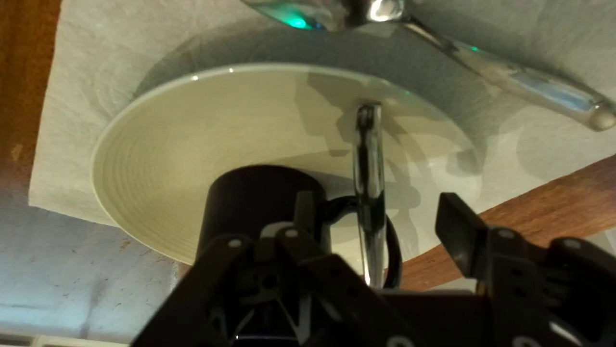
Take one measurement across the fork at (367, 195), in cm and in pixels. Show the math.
Physical size ≈ 1.4 cm
Endpoints: (355, 196), (384, 194)
Size in the image = √((384 - 355)² + (196 - 194)²) = 29 px
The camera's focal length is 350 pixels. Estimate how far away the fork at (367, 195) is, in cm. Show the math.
Distance = focal length · physical size / size in the image = 350 · 1.4 / 29 = 16.9 cm
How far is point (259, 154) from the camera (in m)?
0.202
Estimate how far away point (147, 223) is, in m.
0.235
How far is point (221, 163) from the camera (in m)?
0.207
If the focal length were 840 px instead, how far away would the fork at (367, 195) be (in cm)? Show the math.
Distance = focal length · physical size / size in the image = 840 · 1.4 / 29 = 40.6 cm
